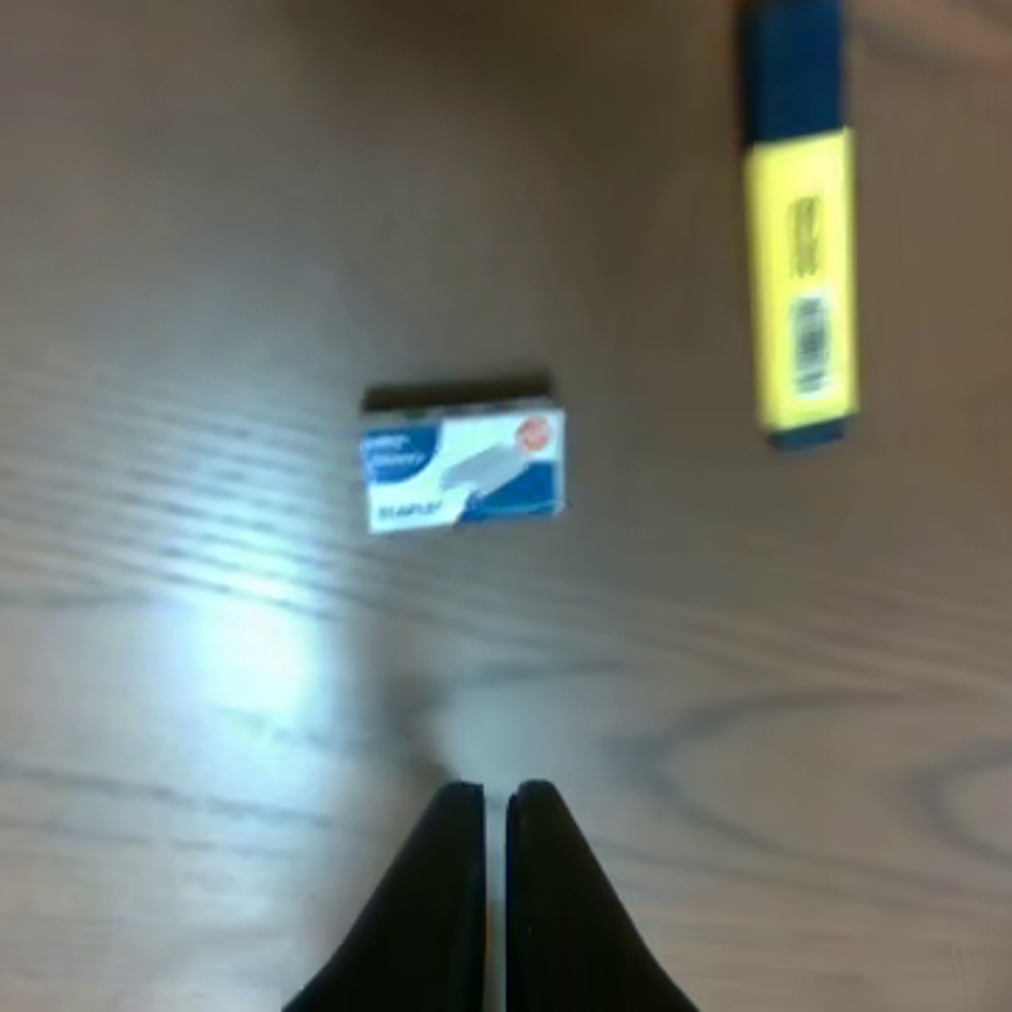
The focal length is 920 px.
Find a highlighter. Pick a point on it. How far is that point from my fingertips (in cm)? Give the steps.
Where the fingertips would meet: pixel (481, 830), depth ≈ 9.5 cm
Highlighter: pixel (799, 136), depth ≈ 22.2 cm
Ahead = object depth - fingertip depth = 22.2 - 9.5 = 12.7 cm
Right of the fingertips ≈ 7.6 cm
Down from the fingertips ≈ -12.4 cm
Straight-line distance = √(ahead² + right² + down²) = √(12.7² + 7.6² + (-12.4)²) = 19.3 cm
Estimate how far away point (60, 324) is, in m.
0.23
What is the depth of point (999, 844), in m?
0.35
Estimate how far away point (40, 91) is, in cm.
20.9
